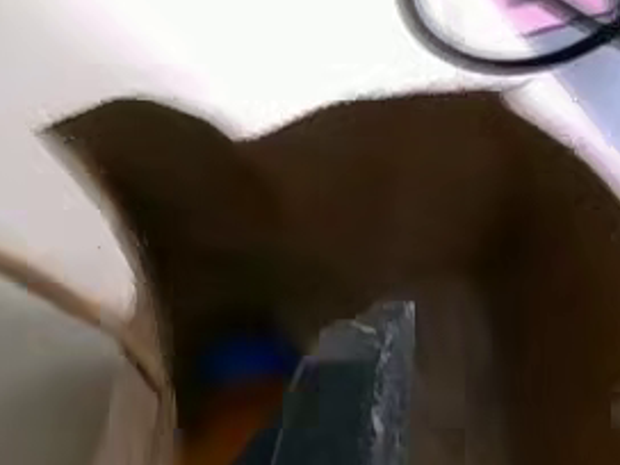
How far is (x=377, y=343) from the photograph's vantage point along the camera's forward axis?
83 millimetres

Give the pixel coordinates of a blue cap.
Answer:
[240, 365]

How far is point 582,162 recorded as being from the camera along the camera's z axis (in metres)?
0.248

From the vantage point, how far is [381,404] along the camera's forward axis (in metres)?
0.076

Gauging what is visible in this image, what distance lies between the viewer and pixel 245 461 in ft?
0.232
